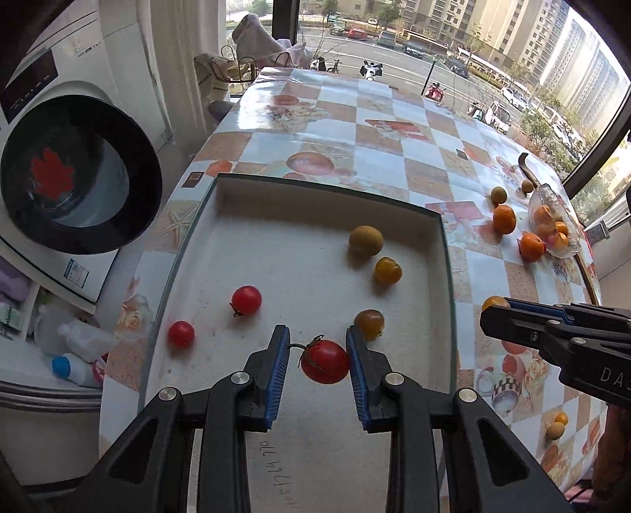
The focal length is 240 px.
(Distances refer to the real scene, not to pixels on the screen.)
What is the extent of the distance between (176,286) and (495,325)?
0.697ft

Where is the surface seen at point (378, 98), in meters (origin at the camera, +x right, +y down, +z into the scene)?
(0.111, -0.314, 0.354)

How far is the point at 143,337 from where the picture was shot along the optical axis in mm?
160

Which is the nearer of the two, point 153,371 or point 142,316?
point 153,371

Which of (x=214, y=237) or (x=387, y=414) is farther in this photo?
(x=214, y=237)

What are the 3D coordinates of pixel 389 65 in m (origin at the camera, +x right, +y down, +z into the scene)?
(0.869, -2.497, 2.103)

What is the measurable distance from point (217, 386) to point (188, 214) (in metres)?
0.20

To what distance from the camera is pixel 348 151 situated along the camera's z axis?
0.902 ft

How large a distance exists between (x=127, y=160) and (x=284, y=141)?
0.35 metres

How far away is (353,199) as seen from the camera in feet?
0.68

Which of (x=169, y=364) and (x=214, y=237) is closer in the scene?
(x=169, y=364)

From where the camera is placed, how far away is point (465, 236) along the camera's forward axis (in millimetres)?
240

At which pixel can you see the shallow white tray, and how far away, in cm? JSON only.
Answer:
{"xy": [441, 253], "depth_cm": 19.1}

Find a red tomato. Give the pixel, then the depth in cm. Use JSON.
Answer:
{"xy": [325, 362], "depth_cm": 10.6}

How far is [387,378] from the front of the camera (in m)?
0.08

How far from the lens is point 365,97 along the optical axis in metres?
0.35

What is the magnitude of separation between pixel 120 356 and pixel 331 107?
42.0cm

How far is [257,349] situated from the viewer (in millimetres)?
166

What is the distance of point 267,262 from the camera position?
19.8 cm
